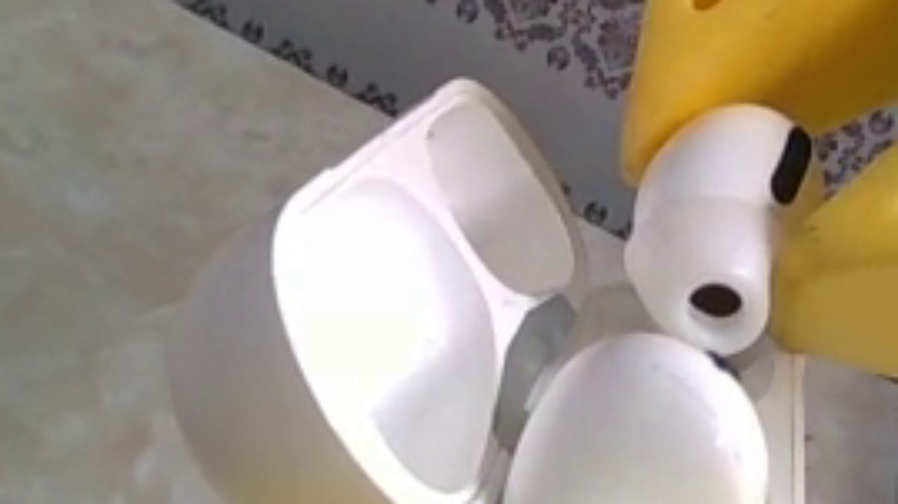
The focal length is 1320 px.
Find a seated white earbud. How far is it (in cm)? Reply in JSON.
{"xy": [635, 478], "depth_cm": 7.4}
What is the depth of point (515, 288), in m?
0.099
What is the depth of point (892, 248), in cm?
9.6
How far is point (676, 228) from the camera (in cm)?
10.1
